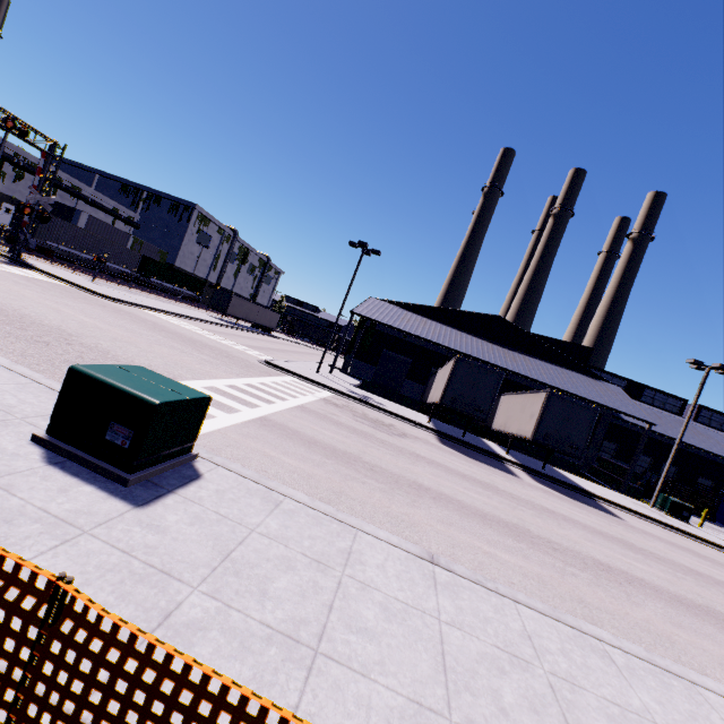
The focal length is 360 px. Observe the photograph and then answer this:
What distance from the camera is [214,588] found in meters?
3.48

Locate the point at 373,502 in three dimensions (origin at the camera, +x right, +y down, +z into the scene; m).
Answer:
(0.25, 2.99, 7.70)

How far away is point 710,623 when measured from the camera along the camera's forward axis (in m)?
8.22

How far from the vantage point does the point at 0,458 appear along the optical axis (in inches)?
163

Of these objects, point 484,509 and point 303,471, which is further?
point 484,509

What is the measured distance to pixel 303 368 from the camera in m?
26.4

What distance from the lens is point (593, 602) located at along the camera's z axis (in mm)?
6992

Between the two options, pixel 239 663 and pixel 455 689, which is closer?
pixel 239 663

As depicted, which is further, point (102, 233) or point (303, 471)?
point (102, 233)

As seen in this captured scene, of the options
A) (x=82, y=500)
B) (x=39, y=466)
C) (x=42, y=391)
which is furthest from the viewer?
(x=42, y=391)

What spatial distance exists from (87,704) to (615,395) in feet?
118

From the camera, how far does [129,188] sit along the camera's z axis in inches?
2478

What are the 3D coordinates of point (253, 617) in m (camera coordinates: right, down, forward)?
(-0.99, 2.35, 3.33)

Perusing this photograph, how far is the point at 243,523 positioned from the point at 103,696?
9.89ft

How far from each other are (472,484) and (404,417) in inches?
347

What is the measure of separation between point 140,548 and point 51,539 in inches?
29.3

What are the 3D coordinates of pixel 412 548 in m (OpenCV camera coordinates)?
(0.80, 2.95, 5.73)

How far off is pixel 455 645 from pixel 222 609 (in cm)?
255

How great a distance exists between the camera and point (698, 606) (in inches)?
355

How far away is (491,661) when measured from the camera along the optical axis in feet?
12.9

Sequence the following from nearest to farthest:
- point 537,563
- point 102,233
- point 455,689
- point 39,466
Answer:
point 455,689
point 39,466
point 537,563
point 102,233

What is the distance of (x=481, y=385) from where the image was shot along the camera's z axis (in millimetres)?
18844

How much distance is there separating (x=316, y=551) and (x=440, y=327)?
29.8 meters
